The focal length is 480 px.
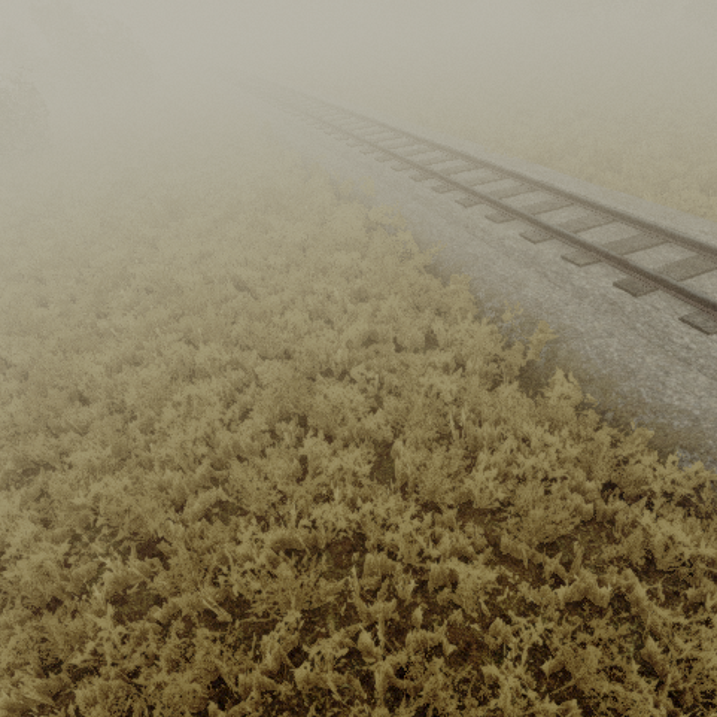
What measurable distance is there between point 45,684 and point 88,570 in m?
1.13

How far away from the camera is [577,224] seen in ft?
32.2

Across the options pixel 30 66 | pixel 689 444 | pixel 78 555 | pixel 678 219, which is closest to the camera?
pixel 78 555

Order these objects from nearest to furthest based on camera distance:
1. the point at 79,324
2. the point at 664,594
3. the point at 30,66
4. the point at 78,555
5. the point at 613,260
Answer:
the point at 664,594
the point at 78,555
the point at 613,260
the point at 79,324
the point at 30,66

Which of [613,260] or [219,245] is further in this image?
[219,245]

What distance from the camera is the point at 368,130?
18.8 m

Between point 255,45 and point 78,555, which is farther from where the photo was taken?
point 255,45

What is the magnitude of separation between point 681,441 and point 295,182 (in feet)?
42.3

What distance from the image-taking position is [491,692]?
156 inches

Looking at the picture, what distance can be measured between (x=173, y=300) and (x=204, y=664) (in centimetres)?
683

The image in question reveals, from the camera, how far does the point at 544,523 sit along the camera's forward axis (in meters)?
4.72

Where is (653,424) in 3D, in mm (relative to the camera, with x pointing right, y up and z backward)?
(3564, -798, -5746)

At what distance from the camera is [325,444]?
19.2 feet

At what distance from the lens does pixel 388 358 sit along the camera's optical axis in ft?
24.8

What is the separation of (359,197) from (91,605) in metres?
11.4

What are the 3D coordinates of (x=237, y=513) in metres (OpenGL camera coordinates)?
(-1.32, -1.70, -5.15)

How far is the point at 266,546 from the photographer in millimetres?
4874

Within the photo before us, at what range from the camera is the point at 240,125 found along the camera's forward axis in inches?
912

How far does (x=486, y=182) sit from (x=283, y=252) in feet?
18.8

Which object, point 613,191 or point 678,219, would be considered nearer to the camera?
point 678,219
